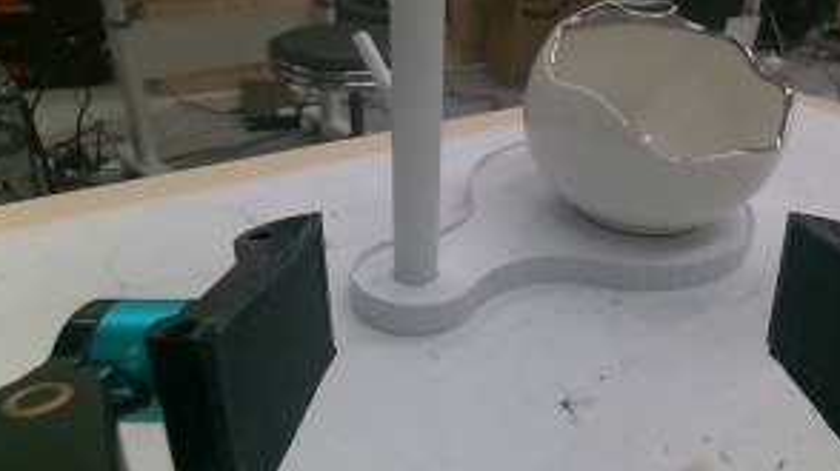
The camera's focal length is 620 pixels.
<question>How broad is the white egg-shaped bowl? Reply in plain English.</question>
<answer>I'd say 127 mm.</answer>
<question>how far away is the white egg-shaped bowl from the camera in this shot
Reply in plain English.</question>
<answer>It's about 372 mm away.</answer>
